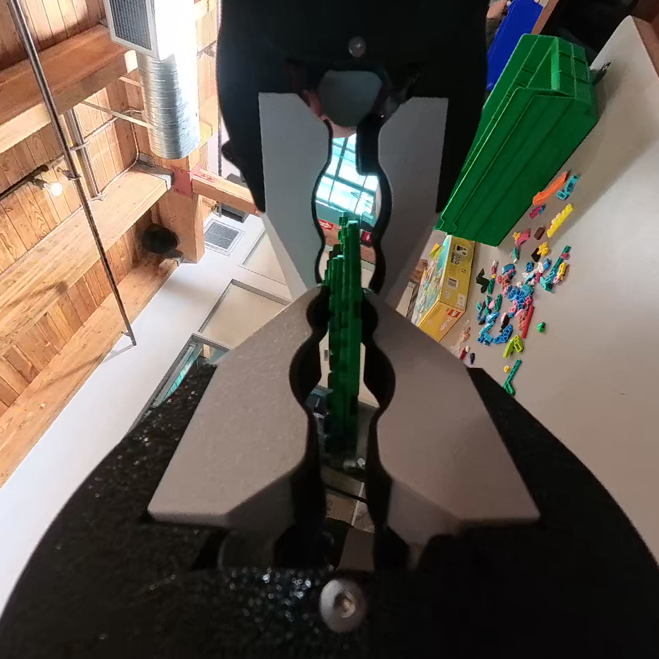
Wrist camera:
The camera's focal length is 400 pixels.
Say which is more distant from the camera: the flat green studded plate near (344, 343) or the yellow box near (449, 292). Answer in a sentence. In this photo, of the flat green studded plate near (344, 343) and the yellow box near (449, 292), the more distant one is the yellow box.
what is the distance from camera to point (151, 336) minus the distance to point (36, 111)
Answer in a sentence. Point (151, 336) sits deeper in the scene than point (36, 111), by 83.5 in.
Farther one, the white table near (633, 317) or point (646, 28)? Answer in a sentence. When the white table near (633, 317) and point (646, 28) are compared by camera distance, the farther is point (646, 28).
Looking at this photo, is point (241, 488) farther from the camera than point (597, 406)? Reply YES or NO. NO.
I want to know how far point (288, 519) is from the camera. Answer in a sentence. The scene depth at point (288, 519) is 2.9 in.
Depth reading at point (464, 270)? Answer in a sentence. Along the camera's viewing axis, point (464, 270) is 34.3 in out.
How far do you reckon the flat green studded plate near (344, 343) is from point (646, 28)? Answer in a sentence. In the real scene, the flat green studded plate near (344, 343) and point (646, 28) are separated by 30.6 in, point to point.
